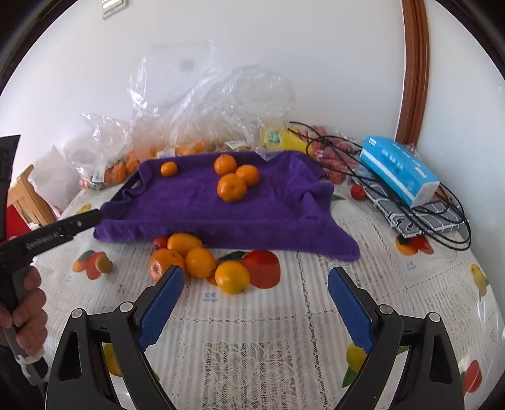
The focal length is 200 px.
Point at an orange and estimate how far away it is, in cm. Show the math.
Location: (232, 188)
Edges: (216, 187), (246, 187)
Span in the image = 246 - 216 = 30 px
True span ~ 4.4 cm
Distance from the camera = focal length * true span / span in the image = 200 * 4.4 / 30 = 29.3 cm
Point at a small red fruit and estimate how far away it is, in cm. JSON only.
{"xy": [358, 192], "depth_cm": 28.9}
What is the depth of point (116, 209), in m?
0.274
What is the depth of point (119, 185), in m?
0.375
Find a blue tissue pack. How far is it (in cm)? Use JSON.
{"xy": [400, 170], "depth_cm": 25.4}
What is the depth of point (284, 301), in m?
0.180
